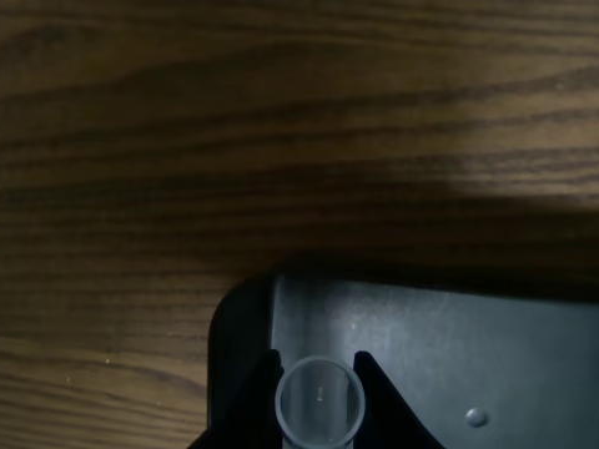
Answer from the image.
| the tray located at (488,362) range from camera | 15.0 cm |
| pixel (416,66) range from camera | 13.5 cm |
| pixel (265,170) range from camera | 14.5 cm |
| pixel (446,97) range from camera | 13.4 cm |
